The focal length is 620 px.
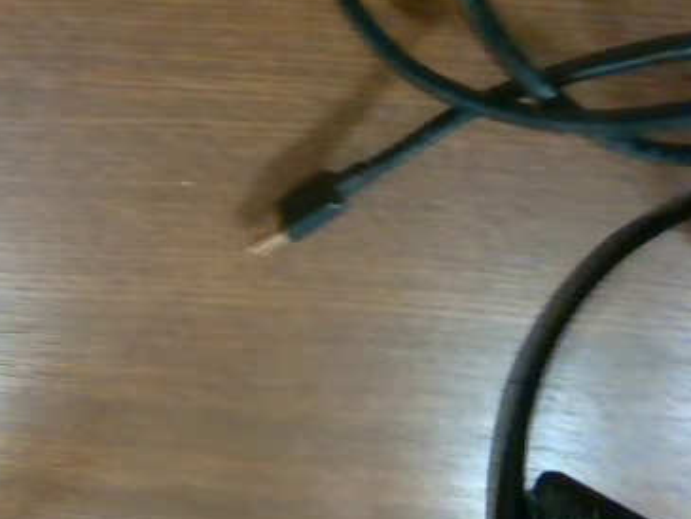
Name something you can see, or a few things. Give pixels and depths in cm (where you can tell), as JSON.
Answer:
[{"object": "cable", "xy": [527, 411]}, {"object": "loose plug", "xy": [288, 224], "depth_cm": 19.4}]

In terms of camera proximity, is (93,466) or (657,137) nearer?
(657,137)

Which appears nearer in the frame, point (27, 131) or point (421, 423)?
point (27, 131)

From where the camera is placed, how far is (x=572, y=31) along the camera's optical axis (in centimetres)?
18.3

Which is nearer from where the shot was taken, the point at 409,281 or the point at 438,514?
the point at 409,281

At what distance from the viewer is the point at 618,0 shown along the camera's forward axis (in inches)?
7.15

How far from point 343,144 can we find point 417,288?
0.052 metres

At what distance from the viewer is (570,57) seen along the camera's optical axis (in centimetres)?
18.6

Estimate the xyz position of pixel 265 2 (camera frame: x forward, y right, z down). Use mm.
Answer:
(173, -23, -72)

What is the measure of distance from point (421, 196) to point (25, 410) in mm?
158

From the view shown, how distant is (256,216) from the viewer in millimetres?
193

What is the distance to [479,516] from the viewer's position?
0.771 ft

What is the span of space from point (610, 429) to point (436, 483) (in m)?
0.062

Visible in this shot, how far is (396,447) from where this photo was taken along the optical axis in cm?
22.3

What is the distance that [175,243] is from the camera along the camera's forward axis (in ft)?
0.634

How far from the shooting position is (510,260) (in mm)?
204

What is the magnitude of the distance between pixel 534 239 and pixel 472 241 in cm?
1.9

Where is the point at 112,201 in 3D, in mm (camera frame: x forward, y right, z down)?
(187, -74, -19)
